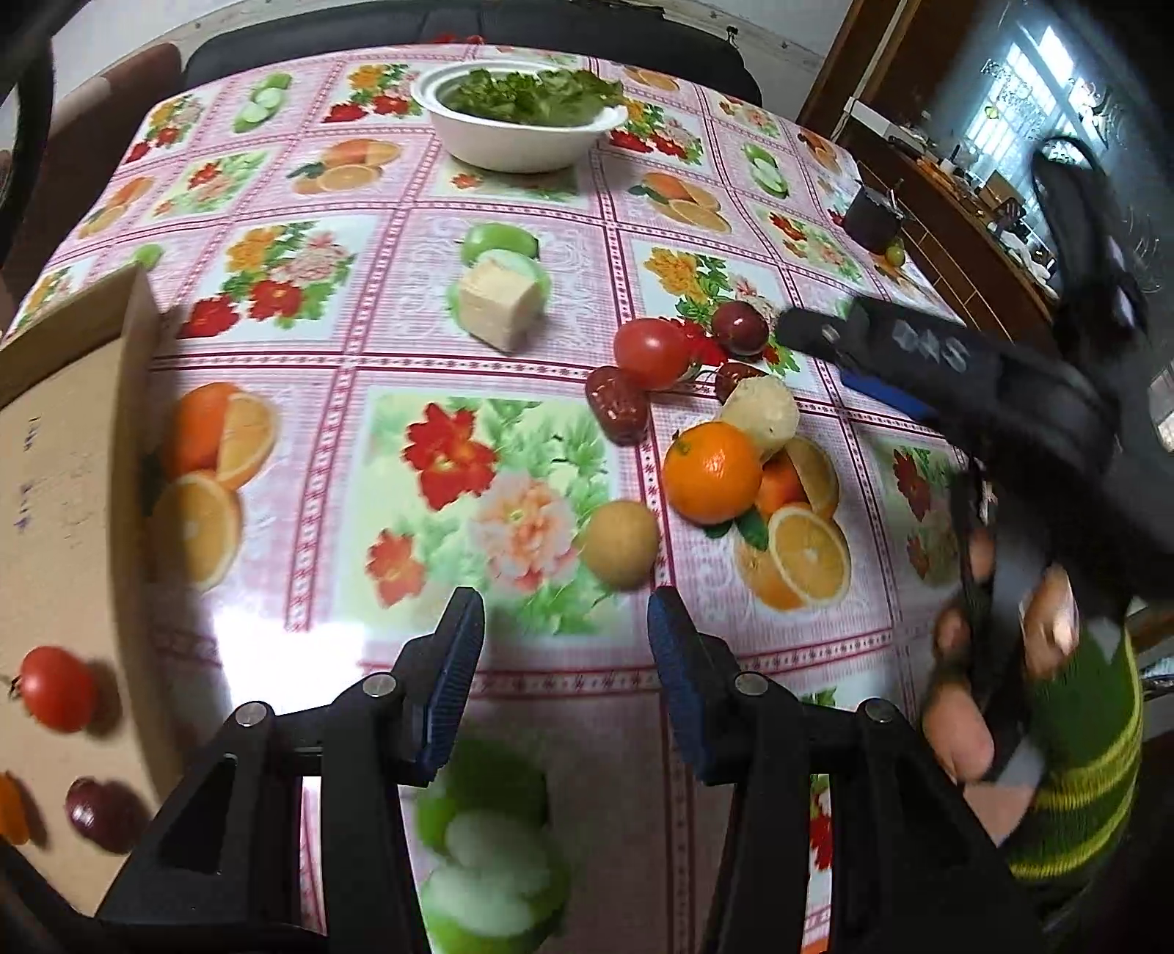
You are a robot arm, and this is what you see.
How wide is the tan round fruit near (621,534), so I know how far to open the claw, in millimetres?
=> Measured across, the tan round fruit near (621,534) comes to 24 millimeters.
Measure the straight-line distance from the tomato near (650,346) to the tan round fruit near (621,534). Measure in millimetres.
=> As the crow flies, the tomato near (650,346) to the tan round fruit near (621,534) is 78 millimeters.
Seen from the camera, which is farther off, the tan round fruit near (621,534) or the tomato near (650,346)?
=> Between the tan round fruit near (621,534) and the tomato near (650,346), the greater distance from the camera belongs to the tomato.
